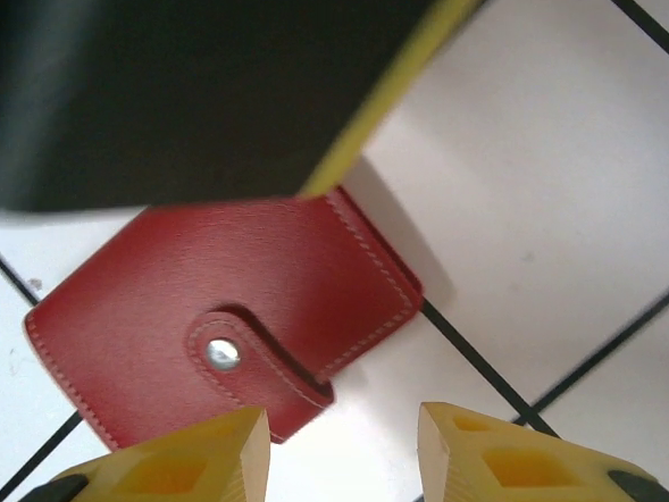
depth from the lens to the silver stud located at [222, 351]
12.7 centimeters
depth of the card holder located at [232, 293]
12.8 centimeters
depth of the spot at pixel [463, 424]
7.8 centimeters
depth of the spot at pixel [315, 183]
6.2 centimeters
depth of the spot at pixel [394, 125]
13.8 centimeters
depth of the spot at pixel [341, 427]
14.4 centimeters
